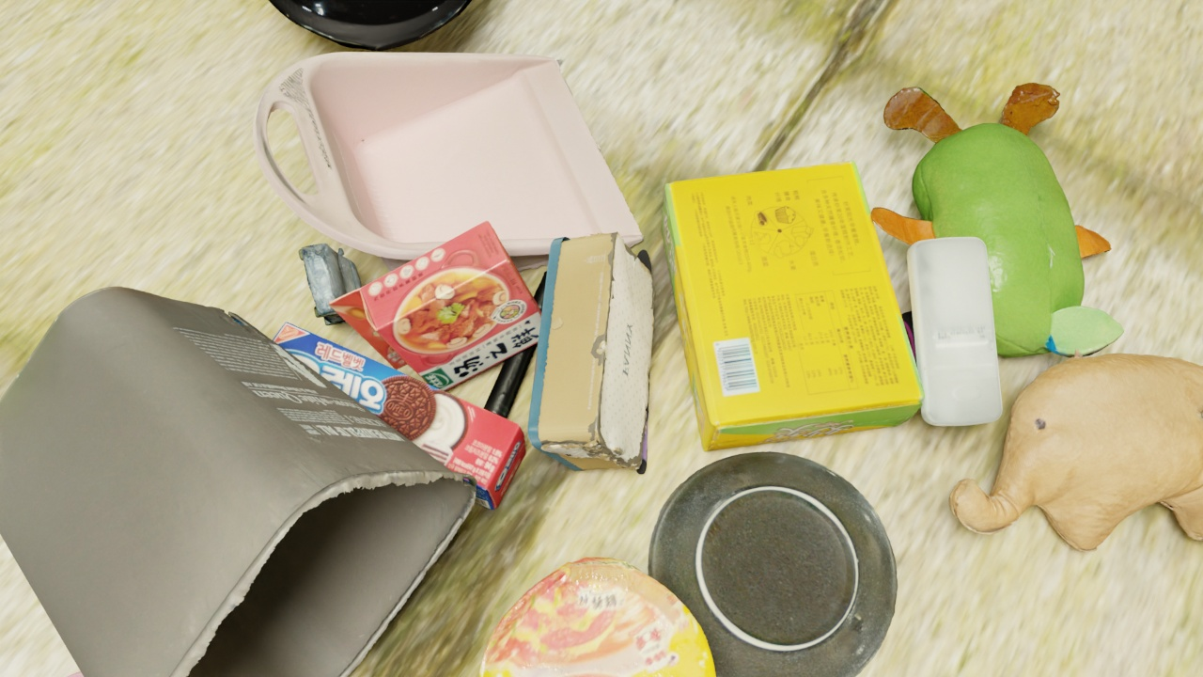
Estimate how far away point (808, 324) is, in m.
0.636
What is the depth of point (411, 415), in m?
0.619
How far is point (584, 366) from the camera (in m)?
0.616
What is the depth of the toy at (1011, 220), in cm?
68.8
